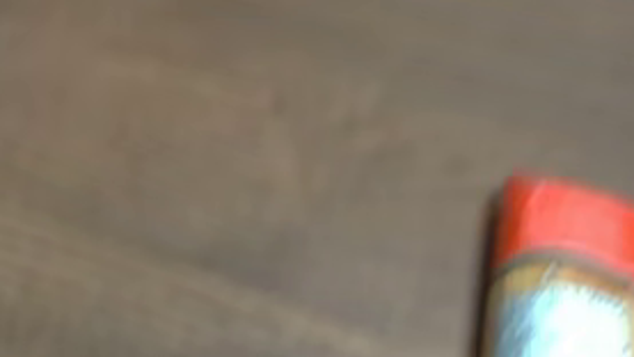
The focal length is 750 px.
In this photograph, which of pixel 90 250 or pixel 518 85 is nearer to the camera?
pixel 90 250

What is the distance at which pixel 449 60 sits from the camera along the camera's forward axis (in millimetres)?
436

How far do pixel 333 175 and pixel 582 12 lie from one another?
0.881 feet

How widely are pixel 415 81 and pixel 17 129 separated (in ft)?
0.681

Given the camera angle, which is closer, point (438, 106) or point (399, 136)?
point (399, 136)

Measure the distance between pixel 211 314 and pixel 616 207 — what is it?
170 mm

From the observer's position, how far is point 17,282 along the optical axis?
25.5cm

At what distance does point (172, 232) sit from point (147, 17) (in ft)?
0.503

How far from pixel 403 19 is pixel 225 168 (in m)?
0.183

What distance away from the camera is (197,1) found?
0.419 m

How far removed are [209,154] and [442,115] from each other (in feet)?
0.428

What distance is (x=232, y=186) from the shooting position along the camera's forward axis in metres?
0.317

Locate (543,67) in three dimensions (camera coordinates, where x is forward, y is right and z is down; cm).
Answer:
(45.4, 13.1, -6.3)

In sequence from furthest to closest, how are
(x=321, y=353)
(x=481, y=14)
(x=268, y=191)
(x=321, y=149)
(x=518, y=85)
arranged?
(x=481, y=14) → (x=518, y=85) → (x=321, y=149) → (x=268, y=191) → (x=321, y=353)

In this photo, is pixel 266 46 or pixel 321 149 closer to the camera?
pixel 321 149

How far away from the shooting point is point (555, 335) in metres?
0.254

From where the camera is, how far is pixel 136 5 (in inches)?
15.85

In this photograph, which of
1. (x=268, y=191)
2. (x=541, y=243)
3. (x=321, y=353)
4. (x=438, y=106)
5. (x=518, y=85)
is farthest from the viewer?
(x=518, y=85)

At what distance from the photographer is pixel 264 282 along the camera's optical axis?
0.927 ft

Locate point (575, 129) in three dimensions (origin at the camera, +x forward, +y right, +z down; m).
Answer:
(0.414, 0.137, -0.025)

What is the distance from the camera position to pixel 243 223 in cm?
30.4

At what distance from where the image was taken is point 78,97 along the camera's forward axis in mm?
337

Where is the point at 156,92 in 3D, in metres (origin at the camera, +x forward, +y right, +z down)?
(0.353, -0.076, -0.040)
